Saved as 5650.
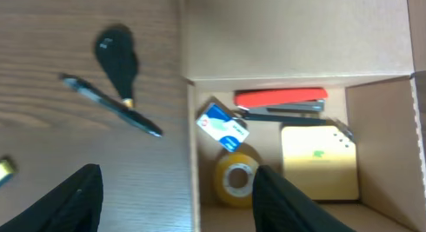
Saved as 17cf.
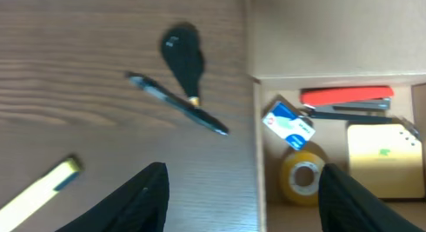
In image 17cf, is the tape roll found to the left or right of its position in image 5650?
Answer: right
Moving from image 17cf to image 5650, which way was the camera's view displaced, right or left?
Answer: right
